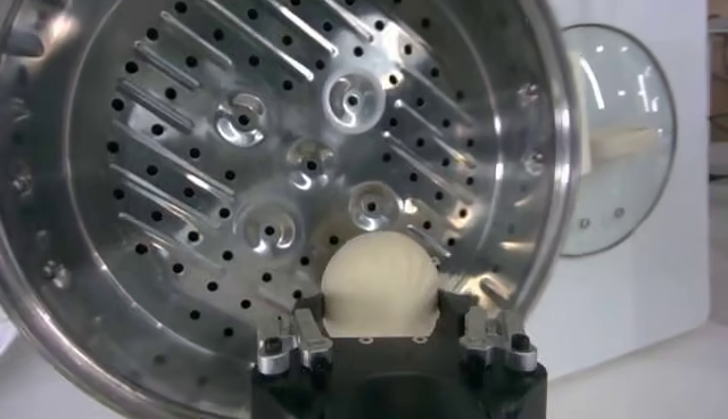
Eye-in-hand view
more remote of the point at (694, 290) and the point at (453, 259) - The point at (694, 290).
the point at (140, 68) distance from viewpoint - 22 centimetres.
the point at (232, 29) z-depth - 23 centimetres.
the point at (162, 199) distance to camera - 23 centimetres.
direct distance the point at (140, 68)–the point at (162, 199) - 8 centimetres.
